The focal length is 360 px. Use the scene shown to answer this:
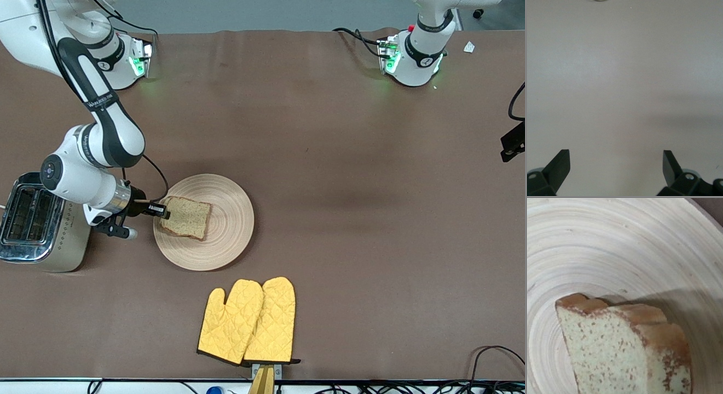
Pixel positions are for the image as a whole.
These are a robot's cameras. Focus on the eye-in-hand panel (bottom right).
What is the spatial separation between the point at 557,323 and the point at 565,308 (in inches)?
1.61

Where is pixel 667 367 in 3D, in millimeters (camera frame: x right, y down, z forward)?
(16, 27, 136)

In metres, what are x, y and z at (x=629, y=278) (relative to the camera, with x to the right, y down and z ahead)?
(0.003, -0.011, 0.229)

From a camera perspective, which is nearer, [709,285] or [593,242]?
[709,285]

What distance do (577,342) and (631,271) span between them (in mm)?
60

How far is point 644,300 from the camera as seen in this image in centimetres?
22.9

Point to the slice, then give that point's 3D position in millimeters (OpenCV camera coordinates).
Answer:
[619, 367], at (-2, 39, 199)

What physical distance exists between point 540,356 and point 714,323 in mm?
157

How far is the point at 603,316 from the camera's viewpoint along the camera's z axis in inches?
7.96

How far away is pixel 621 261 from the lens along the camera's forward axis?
0.743ft

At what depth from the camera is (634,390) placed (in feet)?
0.619

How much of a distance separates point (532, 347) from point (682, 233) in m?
0.170

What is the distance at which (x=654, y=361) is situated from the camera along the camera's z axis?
0.452ft

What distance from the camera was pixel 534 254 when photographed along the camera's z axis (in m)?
0.260

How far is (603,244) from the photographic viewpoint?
8.95 inches

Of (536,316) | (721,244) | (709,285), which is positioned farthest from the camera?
(536,316)

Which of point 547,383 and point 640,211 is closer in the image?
point 640,211

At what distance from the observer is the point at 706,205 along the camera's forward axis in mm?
212
